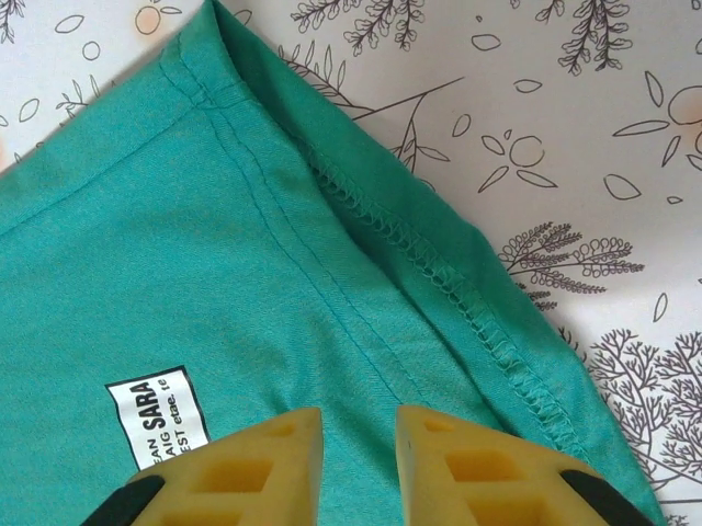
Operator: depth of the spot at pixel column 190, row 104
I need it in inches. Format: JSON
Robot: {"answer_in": 4.7}
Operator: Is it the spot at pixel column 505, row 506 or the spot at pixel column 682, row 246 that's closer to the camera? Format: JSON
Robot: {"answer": "spot at pixel column 505, row 506"}
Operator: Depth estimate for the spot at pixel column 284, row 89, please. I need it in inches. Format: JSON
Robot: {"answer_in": 4.6}
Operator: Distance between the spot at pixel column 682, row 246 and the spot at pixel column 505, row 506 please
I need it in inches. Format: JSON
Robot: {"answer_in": 3.3}
